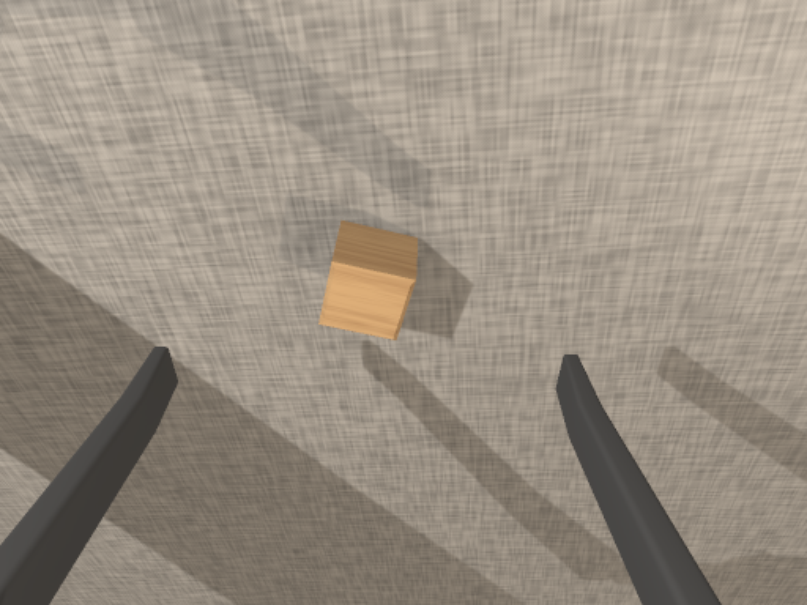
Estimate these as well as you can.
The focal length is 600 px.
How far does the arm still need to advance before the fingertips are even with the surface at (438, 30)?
approximately 0.06 m
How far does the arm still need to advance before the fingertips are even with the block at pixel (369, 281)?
approximately 0.03 m
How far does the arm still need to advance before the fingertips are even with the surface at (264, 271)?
approximately 0.06 m
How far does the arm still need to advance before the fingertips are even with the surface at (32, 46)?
approximately 0.06 m
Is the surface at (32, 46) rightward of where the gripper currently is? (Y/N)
N
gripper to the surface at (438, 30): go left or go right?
right
